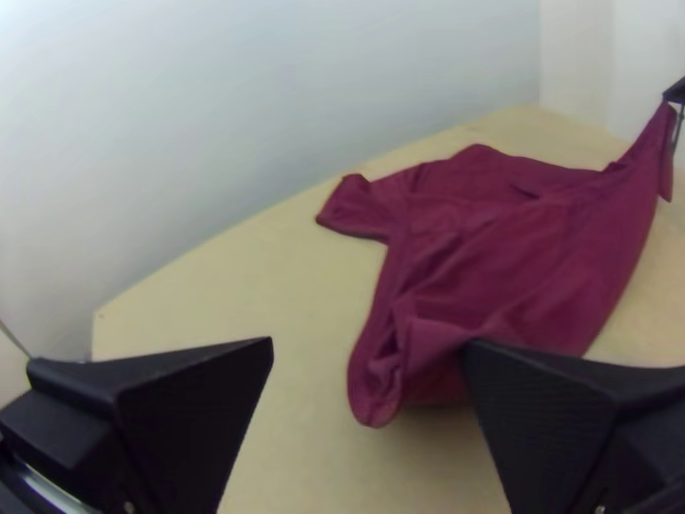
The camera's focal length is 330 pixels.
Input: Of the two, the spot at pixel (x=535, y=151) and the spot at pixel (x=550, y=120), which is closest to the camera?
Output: The spot at pixel (x=535, y=151) is closest.
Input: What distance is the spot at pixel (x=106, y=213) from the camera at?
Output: 536 millimetres from the camera.
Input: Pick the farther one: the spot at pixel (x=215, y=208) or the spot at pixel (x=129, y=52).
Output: Farther: the spot at pixel (x=215, y=208)
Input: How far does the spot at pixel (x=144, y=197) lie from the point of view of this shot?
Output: The camera is 567 millimetres from the spot at pixel (x=144, y=197).
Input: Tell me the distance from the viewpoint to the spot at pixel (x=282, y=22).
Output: Estimated at 520 millimetres.
